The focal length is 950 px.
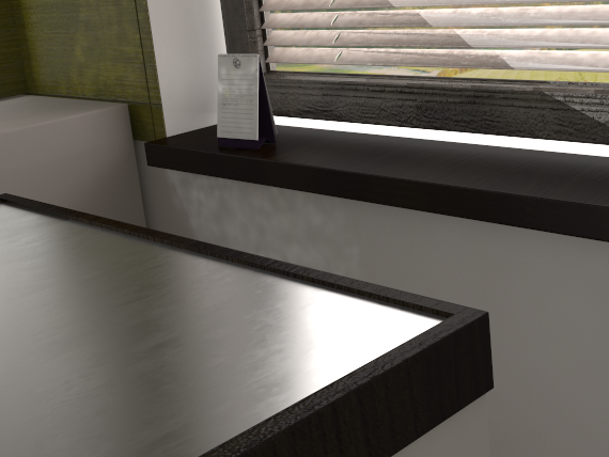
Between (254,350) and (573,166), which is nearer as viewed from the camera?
(254,350)

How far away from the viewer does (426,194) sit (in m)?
1.39

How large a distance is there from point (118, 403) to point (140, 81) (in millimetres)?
1470

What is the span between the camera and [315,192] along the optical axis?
157 cm

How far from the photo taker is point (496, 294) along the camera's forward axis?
142 cm

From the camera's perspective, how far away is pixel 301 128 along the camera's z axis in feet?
6.14

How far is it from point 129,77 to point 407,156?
2.32 ft

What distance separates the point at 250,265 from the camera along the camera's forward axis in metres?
0.75

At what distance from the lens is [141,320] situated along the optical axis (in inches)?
26.4

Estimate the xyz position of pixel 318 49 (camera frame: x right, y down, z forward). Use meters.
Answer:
(0.03, -0.35, 1.84)

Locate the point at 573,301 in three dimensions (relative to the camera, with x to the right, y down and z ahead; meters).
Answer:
(0.38, 0.10, 1.32)

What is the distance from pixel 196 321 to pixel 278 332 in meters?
0.07

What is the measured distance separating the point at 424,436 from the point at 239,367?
0.12 m

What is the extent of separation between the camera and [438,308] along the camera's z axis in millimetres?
619

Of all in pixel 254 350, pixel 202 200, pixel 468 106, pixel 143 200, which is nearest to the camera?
pixel 254 350

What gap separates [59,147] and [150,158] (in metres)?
0.18

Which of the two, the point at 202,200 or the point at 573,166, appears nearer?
the point at 573,166

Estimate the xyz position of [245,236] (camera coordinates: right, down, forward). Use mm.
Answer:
(-114, 15, 1837)

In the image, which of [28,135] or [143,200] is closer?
[28,135]

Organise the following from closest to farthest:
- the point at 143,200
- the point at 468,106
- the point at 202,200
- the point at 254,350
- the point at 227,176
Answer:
the point at 254,350 < the point at 468,106 < the point at 227,176 < the point at 202,200 < the point at 143,200

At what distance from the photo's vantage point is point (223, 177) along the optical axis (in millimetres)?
1741

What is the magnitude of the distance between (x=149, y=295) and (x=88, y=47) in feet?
4.78

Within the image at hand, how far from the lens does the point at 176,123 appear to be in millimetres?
1951
